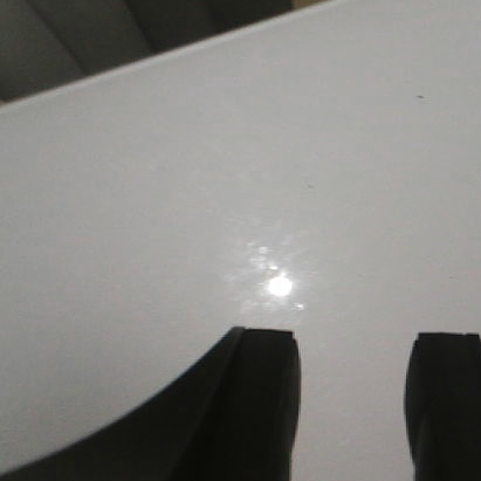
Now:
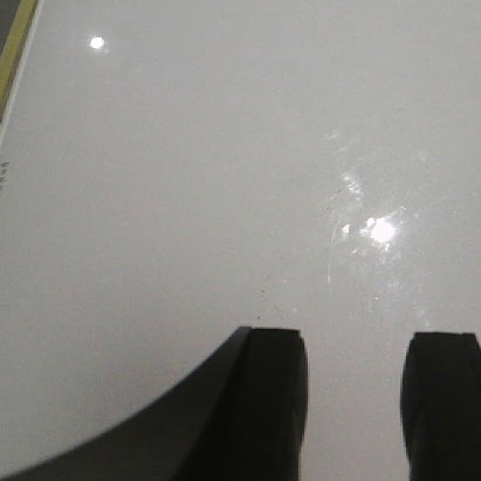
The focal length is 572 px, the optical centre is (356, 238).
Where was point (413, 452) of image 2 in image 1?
on the gripper
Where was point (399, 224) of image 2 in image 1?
hidden
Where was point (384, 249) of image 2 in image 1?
hidden
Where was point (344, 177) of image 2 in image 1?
hidden
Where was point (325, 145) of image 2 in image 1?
hidden
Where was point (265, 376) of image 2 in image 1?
on the gripper
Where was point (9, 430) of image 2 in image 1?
out of view
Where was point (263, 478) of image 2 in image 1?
on the gripper
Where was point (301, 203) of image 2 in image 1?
hidden
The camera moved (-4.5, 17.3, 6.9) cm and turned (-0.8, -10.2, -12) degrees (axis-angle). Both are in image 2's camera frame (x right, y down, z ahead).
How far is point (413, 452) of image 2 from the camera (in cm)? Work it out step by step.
Match in image 1: it moves with the camera, so can't triangulate
Depth by eye ≈ 9.7 cm
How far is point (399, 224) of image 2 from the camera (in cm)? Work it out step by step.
Match in image 1: hidden, so can't triangulate
Depth by eye ≈ 43.1 cm
